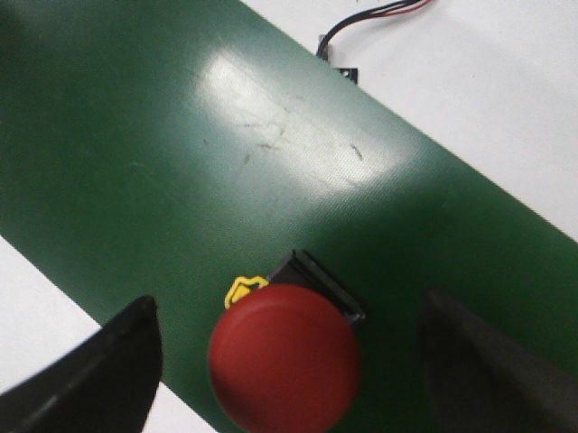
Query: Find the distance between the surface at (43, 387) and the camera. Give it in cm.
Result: 7.4 cm
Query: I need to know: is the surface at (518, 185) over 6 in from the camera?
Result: yes
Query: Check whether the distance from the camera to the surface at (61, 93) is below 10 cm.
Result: no
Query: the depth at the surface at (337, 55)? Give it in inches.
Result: 9.8 in
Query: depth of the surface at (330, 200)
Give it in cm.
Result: 18.3 cm
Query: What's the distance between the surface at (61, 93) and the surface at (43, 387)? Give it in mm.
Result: 168 mm
